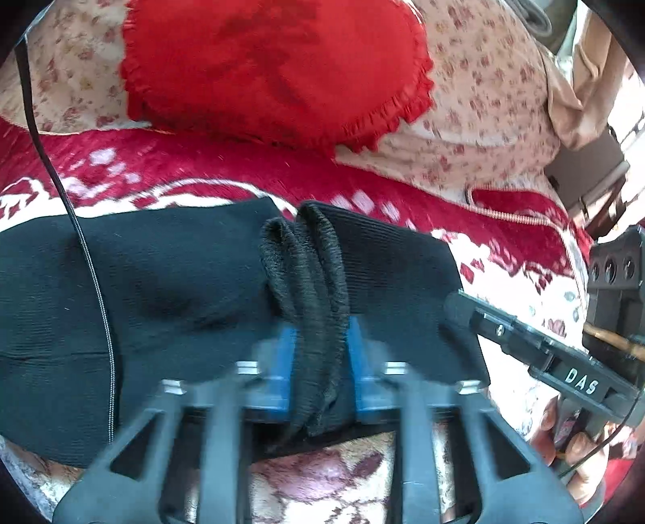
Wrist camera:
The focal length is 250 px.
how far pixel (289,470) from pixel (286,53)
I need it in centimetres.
approx 34.5cm
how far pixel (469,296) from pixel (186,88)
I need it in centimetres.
approx 31.5cm
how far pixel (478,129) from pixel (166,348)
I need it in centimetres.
approx 62.5cm
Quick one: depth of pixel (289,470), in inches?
4.2in or so.
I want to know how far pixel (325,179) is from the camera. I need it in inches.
Approximately 9.7in.
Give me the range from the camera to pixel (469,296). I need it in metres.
That's 0.127m.
